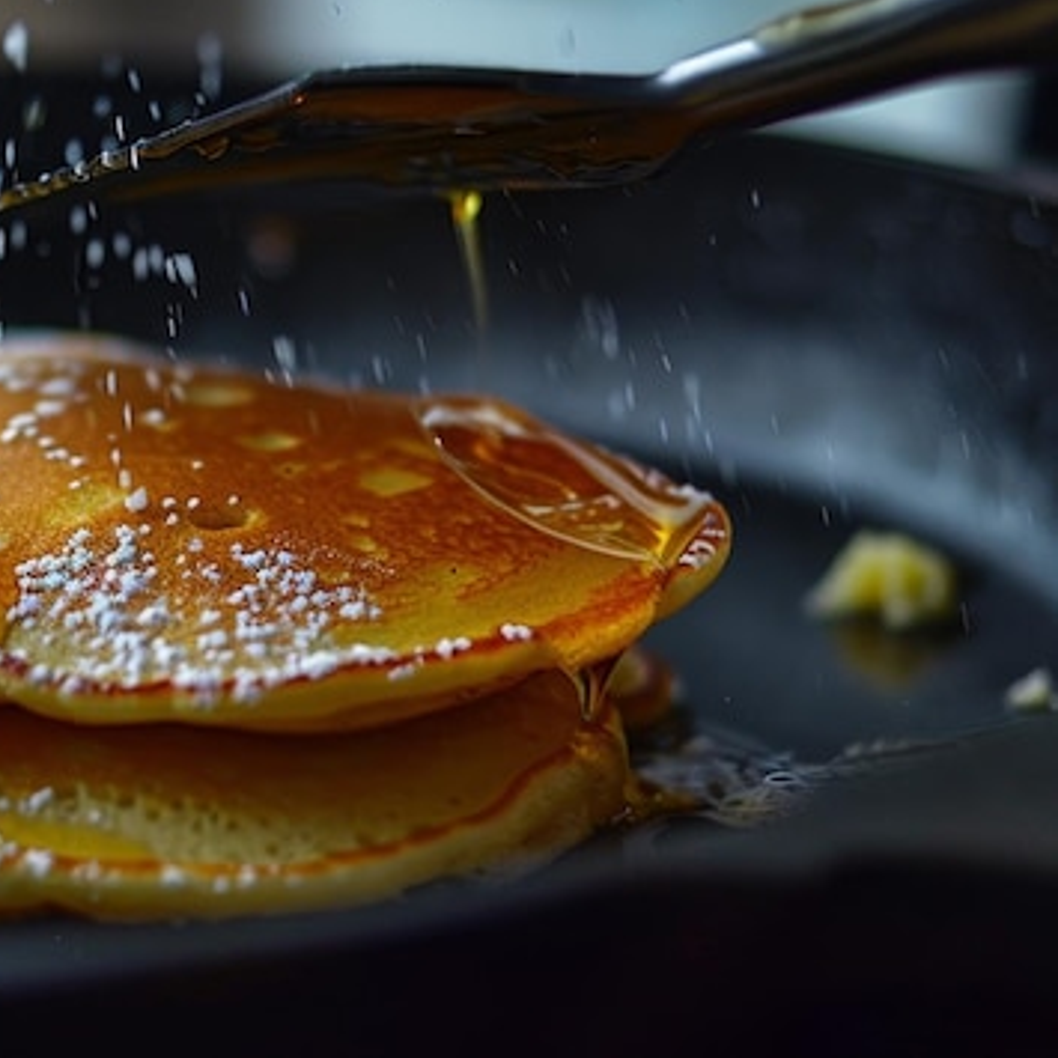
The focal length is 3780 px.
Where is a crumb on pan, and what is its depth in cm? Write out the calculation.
Pixel: (886, 582)
Opposite edges: (815, 585), (958, 585)
Apparent size = 958 - 815 = 143 px
Physical size ≈ 1.3 cm
Depth = focal length · physical size / apparent size = 3780 · 1.3 / 143 = 34.4 cm
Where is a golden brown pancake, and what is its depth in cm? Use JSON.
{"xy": [73, 537], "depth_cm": 30.6}
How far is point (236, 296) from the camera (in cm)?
43.3
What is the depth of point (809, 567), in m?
0.36
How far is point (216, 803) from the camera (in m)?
0.29
